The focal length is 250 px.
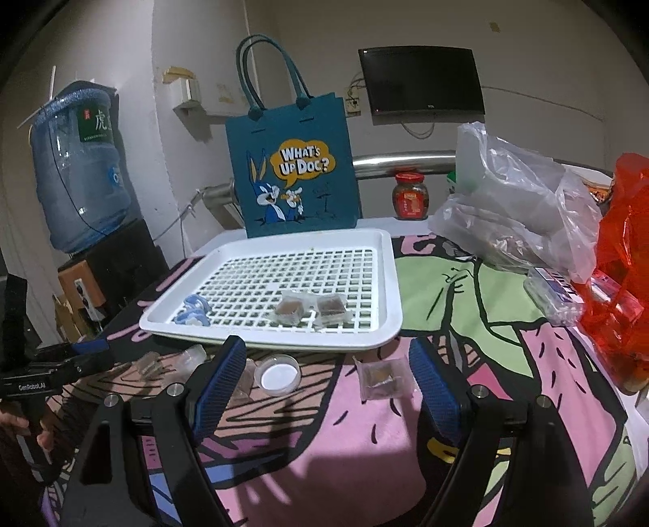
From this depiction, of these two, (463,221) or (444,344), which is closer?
(444,344)

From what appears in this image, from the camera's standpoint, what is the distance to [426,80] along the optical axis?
3.621 feet

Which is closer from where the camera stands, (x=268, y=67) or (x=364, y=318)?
(x=364, y=318)

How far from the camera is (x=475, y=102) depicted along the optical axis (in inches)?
42.89

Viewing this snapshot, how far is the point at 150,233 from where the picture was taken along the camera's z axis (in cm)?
59.1

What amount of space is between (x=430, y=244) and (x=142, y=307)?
1.699 ft

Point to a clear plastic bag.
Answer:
[515,211]

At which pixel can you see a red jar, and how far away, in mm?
(411, 197), 498 mm

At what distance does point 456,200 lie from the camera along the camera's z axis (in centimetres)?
37.9

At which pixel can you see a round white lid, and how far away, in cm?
[277, 375], 20.6 cm

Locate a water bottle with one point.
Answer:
(79, 169)

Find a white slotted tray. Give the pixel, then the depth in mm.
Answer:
(385, 283), 254 mm

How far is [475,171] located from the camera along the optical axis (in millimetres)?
298

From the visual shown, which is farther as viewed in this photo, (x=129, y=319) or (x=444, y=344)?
(x=129, y=319)

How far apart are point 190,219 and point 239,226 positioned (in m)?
0.250

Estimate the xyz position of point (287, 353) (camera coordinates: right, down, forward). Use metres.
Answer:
(-0.038, 0.080, 0.234)

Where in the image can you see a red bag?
(625, 251)

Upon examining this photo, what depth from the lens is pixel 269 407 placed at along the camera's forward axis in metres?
0.181

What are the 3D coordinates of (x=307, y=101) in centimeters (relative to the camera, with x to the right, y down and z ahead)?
(-3.8, -34.4, 41.8)

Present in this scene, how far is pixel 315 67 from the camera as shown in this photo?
1.236 metres

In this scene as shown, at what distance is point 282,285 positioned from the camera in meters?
0.337

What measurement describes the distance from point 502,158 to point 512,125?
5.316 ft

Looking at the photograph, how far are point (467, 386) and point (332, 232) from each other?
359 millimetres
